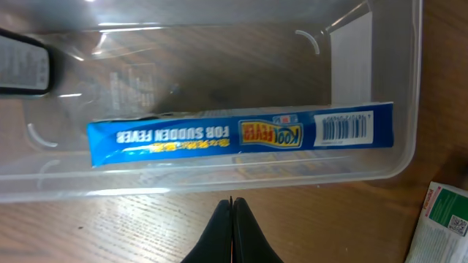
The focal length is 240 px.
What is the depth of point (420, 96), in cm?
24.3
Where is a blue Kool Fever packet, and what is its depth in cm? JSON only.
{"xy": [241, 135], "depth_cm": 12.6}
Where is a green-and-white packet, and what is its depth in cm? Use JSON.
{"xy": [442, 226], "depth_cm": 22.5}
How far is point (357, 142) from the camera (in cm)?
13.2
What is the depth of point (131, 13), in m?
0.218
